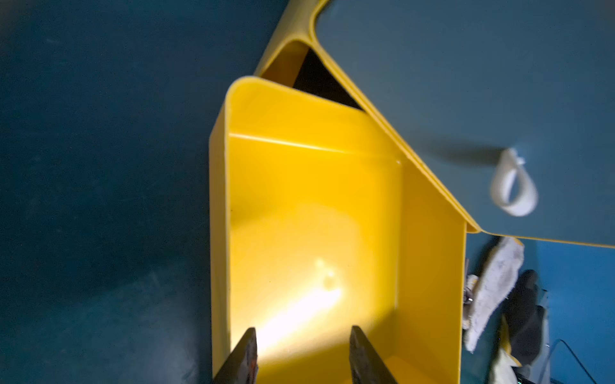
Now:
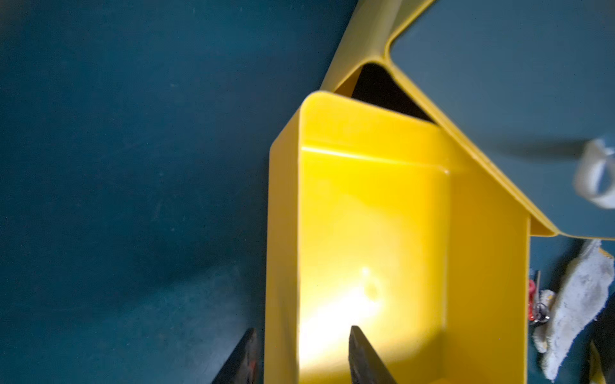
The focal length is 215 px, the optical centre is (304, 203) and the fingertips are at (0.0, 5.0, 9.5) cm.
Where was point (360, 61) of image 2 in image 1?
[286, 39]
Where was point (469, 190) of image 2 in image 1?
[416, 183]
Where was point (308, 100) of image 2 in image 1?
[235, 87]
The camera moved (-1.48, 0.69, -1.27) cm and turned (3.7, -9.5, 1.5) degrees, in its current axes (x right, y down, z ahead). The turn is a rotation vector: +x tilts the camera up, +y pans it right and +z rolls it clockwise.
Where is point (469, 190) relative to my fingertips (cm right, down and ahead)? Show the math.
Match in image 1: (416, 183)
Lens distortion: small
With the camera's turn undone = (416, 183) rotated by (-3.7, 9.5, -1.5) degrees = (465, 192)
Shift in x = 465 − 469 = -4 px, too small to triangulate
Estimated depth ≈ 19.6 cm
Right of the camera = (x − centre x) × depth / focal length = (469 − 304) × 19.6 / 215 = 15.0 cm
Down from the camera = (y − centre y) × depth / focal length = (190 − 203) × 19.6 / 215 = -1.2 cm
Offset = (right, down, depth) − fingertips = (15.0, -1.2, 19.6) − (0.0, 5.0, 9.5) = (15.0, -6.2, 10.1) cm
Between the fingers? no
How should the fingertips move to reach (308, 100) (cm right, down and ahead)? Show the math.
Match in image 1: (235, 87)
Lens distortion: small
With the camera's turn undone = (235, 87) rotated by (-3.7, 9.5, -1.5) degrees = (272, 110)
Shift in x = 272 − 308 = -36 px
Pixels from centre = 272 − 304 = -32 px
Depth = (focal length × move right − pixels from centre × move ahead) / shift = (215 × (-1.48) − (-32) × (-1.27)) / (-36) = (-318.2 − 40.64) / (-36) = -358.84 / (-36) = 10.0 cm
Right of the camera ≈ 0.2 cm
Down from the camera ≈ -4.4 cm
Offset = (right, down, depth) − fingertips = (0.2, -4.4, 10.0) − (0.0, 5.0, 9.5) = (0.2, -9.4, 0.5) cm
Between the fingers? no
